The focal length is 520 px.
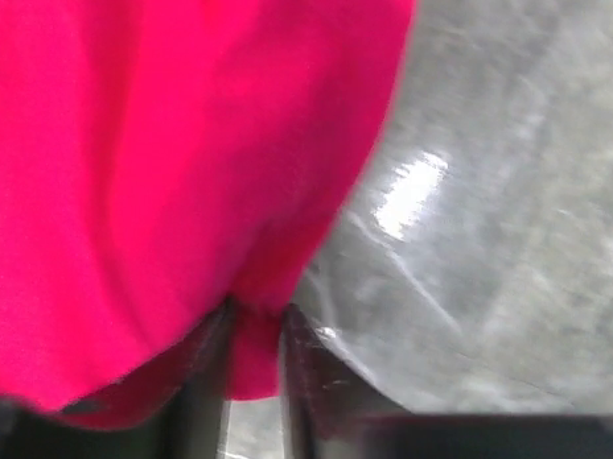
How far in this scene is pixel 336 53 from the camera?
124 millimetres

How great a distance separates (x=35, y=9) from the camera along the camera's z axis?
11.6 cm

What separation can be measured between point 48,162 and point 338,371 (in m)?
0.089

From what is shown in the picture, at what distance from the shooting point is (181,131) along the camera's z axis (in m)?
0.127

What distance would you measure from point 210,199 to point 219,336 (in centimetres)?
3.6

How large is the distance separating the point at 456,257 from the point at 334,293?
0.116ft

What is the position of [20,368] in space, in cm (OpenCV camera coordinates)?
(-8.4, 4.1, 14.4)

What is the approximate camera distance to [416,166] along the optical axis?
13.7 centimetres

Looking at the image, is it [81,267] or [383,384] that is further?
[383,384]

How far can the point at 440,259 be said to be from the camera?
0.146 metres

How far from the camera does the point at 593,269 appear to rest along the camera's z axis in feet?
0.482

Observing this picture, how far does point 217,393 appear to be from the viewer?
0.115m

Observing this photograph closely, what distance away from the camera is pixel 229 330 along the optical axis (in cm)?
13.2

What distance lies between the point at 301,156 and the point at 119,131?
0.046 meters

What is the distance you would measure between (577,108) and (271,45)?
0.254 feet

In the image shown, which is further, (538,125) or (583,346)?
(583,346)

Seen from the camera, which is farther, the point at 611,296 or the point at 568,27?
the point at 611,296

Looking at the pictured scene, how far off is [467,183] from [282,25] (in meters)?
0.062

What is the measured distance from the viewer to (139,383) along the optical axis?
0.272 feet

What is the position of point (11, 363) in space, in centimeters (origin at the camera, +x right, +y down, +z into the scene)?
(-8.6, 3.9, 14.4)

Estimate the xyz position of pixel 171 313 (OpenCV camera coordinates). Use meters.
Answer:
(-0.038, 0.023, 0.141)
